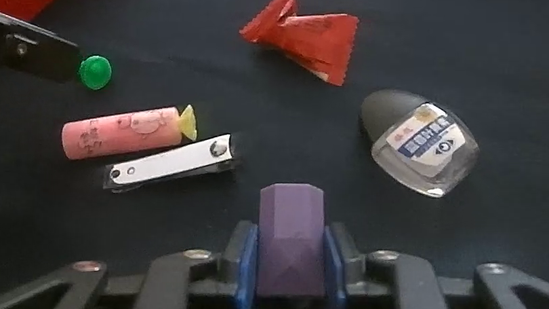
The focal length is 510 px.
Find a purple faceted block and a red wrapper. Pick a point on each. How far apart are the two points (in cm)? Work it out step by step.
Purple faceted block: at (293, 210), depth: about 14.2 cm
Red wrapper: at (316, 42), depth: about 23.7 cm
Gap in the image plane: about 6.3 cm
Depth gap = 23.7 - 14.2 = 9.5 cm
Distance = sqrt(gap in the image plane^2 + depth gap^2) = sqrt(6.3^2 + 9.5^2) = 11.4 cm
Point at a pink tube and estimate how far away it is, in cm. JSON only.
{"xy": [161, 128], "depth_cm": 20.9}
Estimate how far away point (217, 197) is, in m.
0.200
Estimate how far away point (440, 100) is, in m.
0.228
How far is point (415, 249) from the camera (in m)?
0.180
